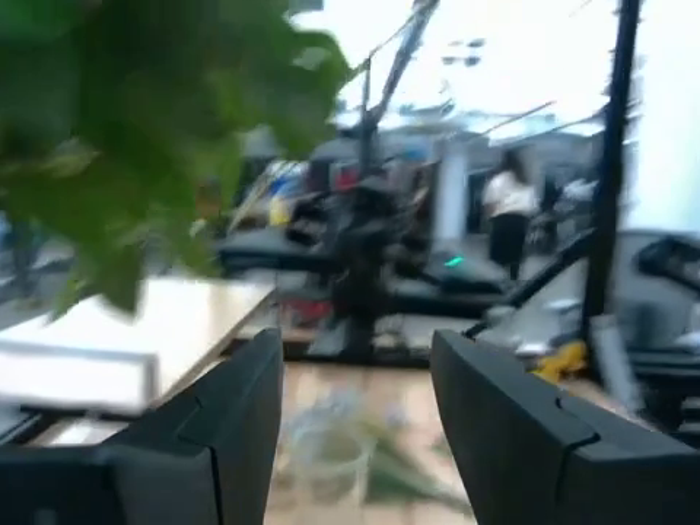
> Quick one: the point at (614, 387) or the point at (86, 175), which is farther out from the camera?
point at (614, 387)
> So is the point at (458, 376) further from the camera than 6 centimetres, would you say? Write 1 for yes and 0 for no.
1
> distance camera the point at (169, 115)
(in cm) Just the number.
9
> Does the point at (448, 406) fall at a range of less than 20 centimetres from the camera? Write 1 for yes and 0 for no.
1
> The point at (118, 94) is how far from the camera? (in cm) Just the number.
9
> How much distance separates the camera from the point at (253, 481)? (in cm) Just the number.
8
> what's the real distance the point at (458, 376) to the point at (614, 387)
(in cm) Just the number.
70
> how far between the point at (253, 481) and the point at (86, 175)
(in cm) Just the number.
7
